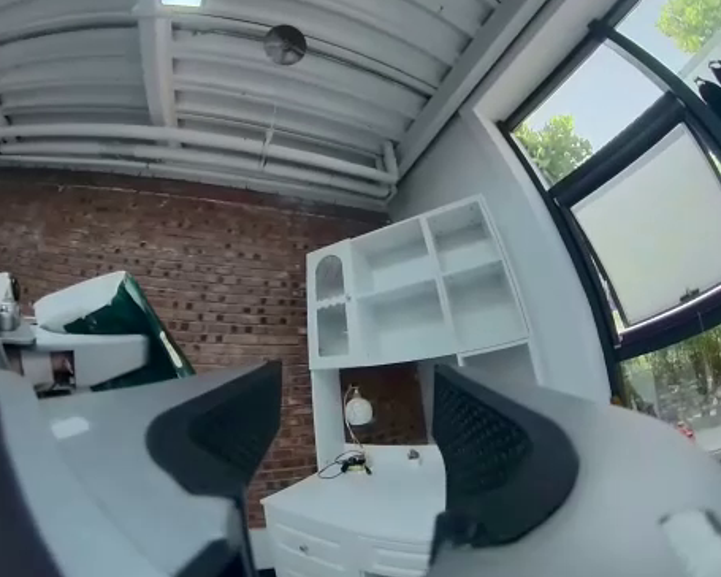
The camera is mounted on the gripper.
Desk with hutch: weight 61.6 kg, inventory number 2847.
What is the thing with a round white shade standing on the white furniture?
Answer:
A small table lamp
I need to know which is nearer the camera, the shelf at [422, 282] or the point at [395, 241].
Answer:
The shelf at [422, 282].
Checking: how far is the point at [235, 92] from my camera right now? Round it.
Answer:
Maybe 1.1 metres.
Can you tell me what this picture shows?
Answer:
A gripper's two dark-padded fingers point into a room with a white desk and hutch against a brick wall, beneath a white beamed ceiling and beside a dark-framed window.
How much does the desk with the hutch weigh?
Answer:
The desk with the hutch weighs 61.6 kg.
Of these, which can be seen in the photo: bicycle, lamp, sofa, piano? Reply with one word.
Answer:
Lamp
